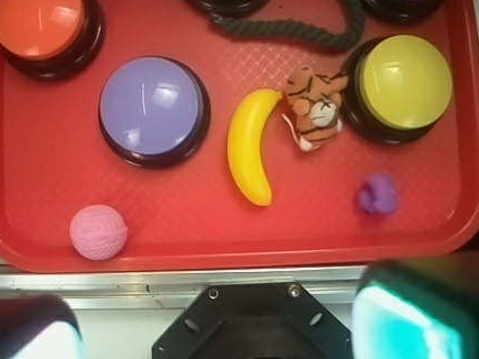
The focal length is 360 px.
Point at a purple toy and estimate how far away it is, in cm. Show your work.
Position in the image: (378, 196)
Opposite edges: (357, 194), (398, 194)
Size in pixels = 398 - 357 = 41 px
True size ~ 3.0 cm
Depth = focal length * true size / size in pixels = 360 * 3.0 / 41 = 26.3 cm
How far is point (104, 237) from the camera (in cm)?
27.4
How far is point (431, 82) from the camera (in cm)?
26.3
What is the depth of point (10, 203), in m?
0.300
